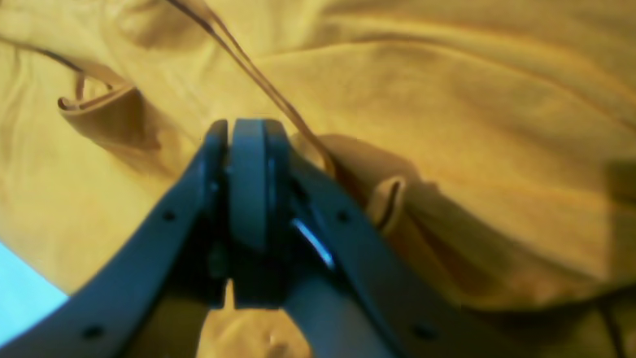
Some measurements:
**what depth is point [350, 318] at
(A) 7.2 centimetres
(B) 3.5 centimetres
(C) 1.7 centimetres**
A

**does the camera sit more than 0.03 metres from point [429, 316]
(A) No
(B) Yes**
B

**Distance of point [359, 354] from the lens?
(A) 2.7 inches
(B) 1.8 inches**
A

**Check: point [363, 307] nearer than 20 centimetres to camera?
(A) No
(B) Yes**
B

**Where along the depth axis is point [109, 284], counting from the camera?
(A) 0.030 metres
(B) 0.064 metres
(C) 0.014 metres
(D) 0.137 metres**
B

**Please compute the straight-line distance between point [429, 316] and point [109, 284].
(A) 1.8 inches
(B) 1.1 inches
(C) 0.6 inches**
A

